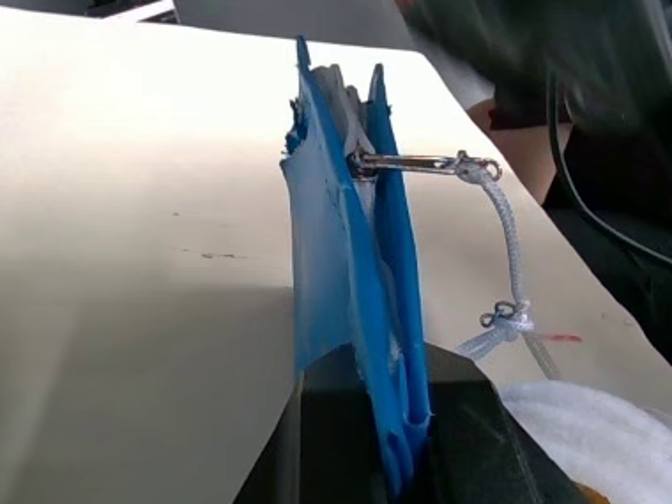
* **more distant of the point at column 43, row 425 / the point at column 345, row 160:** The point at column 43, row 425.
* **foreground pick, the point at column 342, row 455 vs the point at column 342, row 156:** The point at column 342, row 455.
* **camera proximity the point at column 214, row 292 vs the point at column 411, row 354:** The point at column 411, row 354.
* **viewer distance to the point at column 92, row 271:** 23.9 cm.
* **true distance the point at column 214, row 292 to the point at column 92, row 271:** 4.4 cm.
